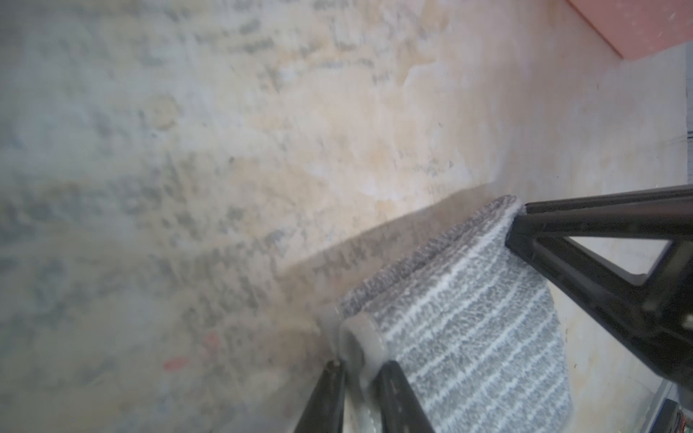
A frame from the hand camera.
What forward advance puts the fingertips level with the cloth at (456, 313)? 19 mm
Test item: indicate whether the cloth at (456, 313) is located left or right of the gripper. Right
